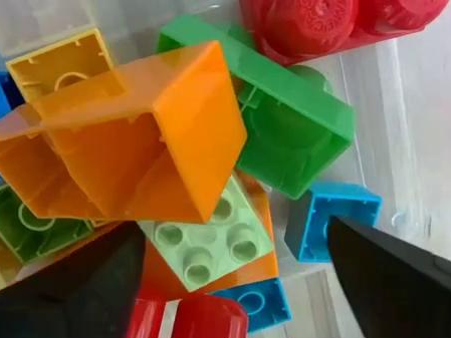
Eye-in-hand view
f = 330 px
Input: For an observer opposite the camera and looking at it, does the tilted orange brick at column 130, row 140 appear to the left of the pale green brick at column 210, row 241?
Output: no
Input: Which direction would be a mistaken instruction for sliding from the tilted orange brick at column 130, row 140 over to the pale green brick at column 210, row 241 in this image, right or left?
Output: left
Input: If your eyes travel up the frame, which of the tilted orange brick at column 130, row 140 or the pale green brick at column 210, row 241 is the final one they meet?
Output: the tilted orange brick
